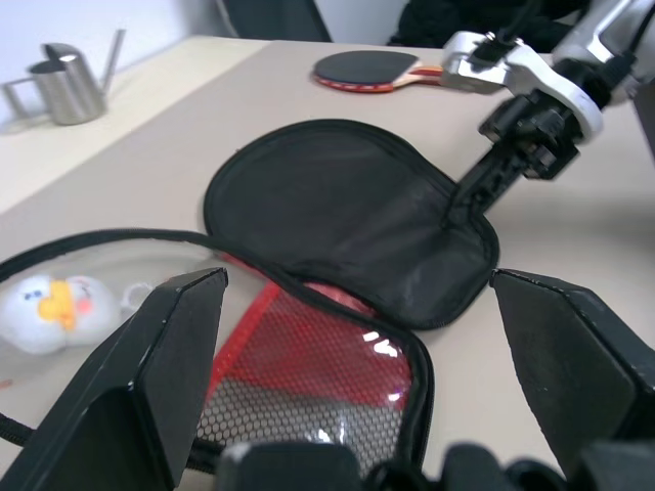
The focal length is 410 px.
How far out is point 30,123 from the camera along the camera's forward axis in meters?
0.575

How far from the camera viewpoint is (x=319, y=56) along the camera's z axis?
0.703 m

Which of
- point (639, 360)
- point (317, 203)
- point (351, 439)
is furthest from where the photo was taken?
point (317, 203)

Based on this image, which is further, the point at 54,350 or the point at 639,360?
the point at 54,350

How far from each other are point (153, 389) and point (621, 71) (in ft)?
1.038

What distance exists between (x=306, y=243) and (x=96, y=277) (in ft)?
0.534

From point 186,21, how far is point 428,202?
2.616 ft

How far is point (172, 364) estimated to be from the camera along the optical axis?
6.9cm

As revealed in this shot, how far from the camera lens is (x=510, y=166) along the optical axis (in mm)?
277

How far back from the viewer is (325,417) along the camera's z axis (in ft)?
0.693

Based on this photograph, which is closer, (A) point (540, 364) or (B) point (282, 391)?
(A) point (540, 364)

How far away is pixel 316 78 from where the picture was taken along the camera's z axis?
0.617 meters

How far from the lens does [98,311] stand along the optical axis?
26.5 centimetres

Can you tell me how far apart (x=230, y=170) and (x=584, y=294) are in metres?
0.365

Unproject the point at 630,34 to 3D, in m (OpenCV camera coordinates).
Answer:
(0.192, -0.134, 0.252)

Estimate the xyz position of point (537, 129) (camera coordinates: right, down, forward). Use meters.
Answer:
(0.132, -0.073, 0.251)

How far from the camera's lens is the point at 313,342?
0.245m

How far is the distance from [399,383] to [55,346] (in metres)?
0.218

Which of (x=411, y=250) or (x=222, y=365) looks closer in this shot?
(x=222, y=365)

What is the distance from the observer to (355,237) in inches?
12.48

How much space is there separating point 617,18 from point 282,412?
0.314 metres

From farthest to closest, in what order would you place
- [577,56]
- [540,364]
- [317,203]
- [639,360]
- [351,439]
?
1. [317,203]
2. [577,56]
3. [351,439]
4. [540,364]
5. [639,360]

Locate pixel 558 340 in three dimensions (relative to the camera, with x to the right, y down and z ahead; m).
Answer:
(0.044, 0.018, 0.076)
